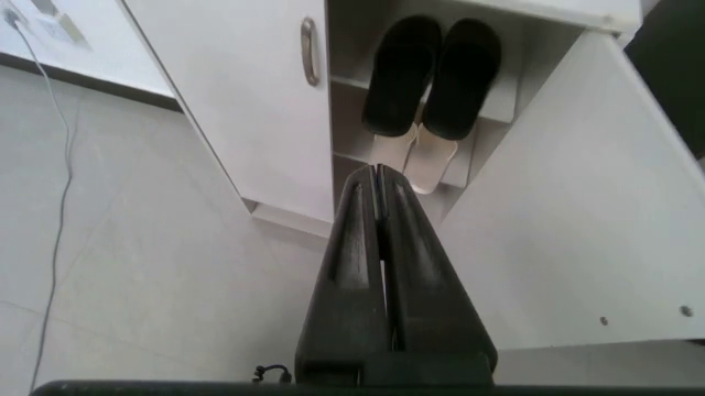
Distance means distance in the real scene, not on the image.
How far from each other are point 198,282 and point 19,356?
0.495 m

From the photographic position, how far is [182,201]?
1.156 meters

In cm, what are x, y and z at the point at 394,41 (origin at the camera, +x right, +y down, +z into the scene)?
(7.2, -25.0, 57.8)

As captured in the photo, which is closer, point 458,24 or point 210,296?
point 458,24

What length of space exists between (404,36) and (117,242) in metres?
1.030

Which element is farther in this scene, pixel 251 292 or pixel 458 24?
pixel 251 292

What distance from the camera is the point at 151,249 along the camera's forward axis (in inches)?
42.77

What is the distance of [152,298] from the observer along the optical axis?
1.032 metres

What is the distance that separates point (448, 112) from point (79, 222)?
116.9 centimetres

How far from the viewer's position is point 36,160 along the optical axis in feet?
4.055

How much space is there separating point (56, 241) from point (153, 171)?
1.135ft

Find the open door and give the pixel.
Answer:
(573, 209)

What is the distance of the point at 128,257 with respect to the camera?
1.077 m

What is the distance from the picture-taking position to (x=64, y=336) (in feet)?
3.266

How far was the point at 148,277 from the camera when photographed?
105.4cm

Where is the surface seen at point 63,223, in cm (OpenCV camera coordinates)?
(-89.8, 8.5, 112.7)

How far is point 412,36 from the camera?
0.577m
